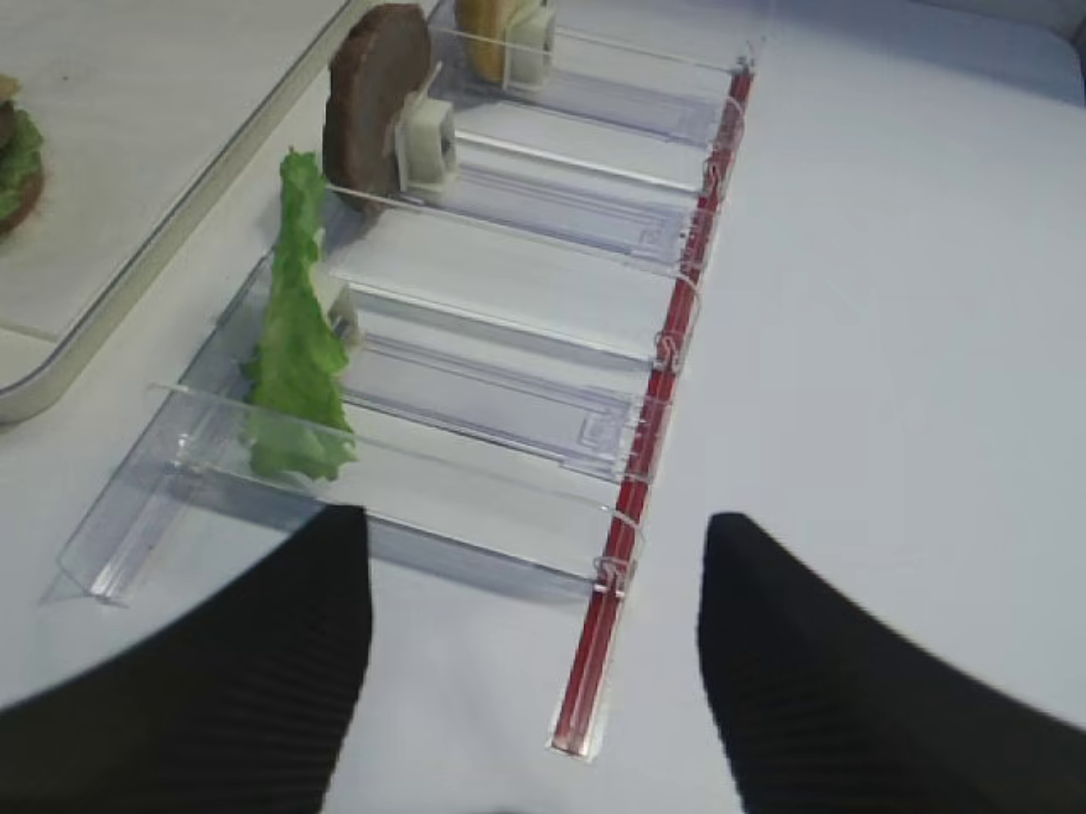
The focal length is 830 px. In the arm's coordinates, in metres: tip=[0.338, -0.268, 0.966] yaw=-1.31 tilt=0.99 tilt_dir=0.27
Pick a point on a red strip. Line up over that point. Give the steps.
Red strip: at (601, 619)
Going straight down, the gripper lands at: (550, 771)
Gap right in the image ≈ 0.018 m
Gap up in the image ≈ 0.049 m
Image right, in the arm's axes = (cos(yaw), sin(yaw)) = (cos(-1.31), sin(-1.31)) = (0.258, -0.966)
Image up, in the arm's axes = (-sin(yaw), cos(yaw)) = (0.966, 0.258)
Move = gap right · image right + gap up · image up = 0.018 · (0.258, -0.966) + 0.049 · (0.966, 0.258) = (0.052, -0.005) m
Target = tip + move = (0.338, -0.268) + (0.052, -0.005) = (0.390, -0.273) m
Length of the move = √(0.052² + (-0.005)²) = 0.052 m
Lined up before moving (within 0.02 m)? 0.052 ≥ 0.02, so no
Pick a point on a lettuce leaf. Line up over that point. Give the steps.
Lettuce leaf: at (299, 360)
Going straight down, the gripper lands at: (550, 771)
Gap right in the image ≈ -0.080 m
Gap up in the image ≈ 0.110 m
Image right, in the arm's axes = (cos(yaw), sin(yaw)) = (cos(-1.31), sin(-1.31)) = (0.258, -0.966)
Image up, in the arm's axes = (-sin(yaw), cos(yaw)) = (0.966, 0.258)
Move = gap right · image right + gap up · image up = -0.080 · (0.258, -0.966) + 0.110 · (0.966, 0.258) = (0.086, 0.106) m
Target = tip + move = (0.338, -0.268) + (0.086, 0.106) = (0.424, -0.162) m
Length of the move = √(0.086² + 0.106²) = 0.136 m
Lined up before moving (within 0.02 m)? 0.136 ≥ 0.02, so no
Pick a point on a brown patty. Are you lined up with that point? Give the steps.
Brown patty: at (382, 60)
Going straight down, the gripper lands at: (550, 771)
Gap right in the image ≈ -0.067 m
Gap up in the image ≈ 0.253 m
Image right, in the arm's axes = (cos(yaw), sin(yaw)) = (cos(-1.31), sin(-1.31)) = (0.258, -0.966)
Image up, in the arm's axes = (-sin(yaw), cos(yaw)) = (0.966, 0.258)
Move = gap right · image right + gap up · image up = -0.067 · (0.258, -0.966) + 0.253 · (0.966, 0.258) = (0.227, 0.130) m
Target = tip + move = (0.338, -0.268) + (0.227, 0.130) = (0.565, -0.138) m
Length of the move = √(0.227² + 0.130²) = 0.262 m
Lined up (within 0.02 m)? 0.262 ≥ 0.02, so no
